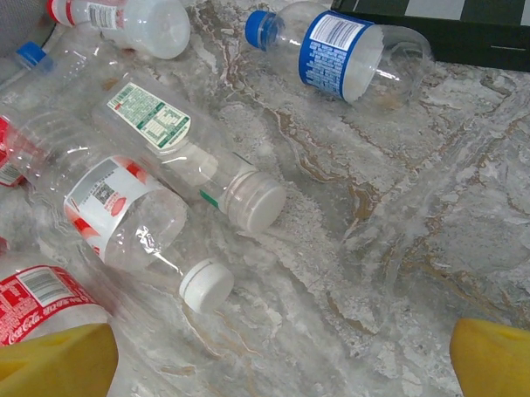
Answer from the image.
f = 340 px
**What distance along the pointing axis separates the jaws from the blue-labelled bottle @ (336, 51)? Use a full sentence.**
Looking down the gripper's axis, the fingertips are behind the blue-labelled bottle @ (336, 51) by 0.197 meters.

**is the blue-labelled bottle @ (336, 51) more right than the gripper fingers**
yep

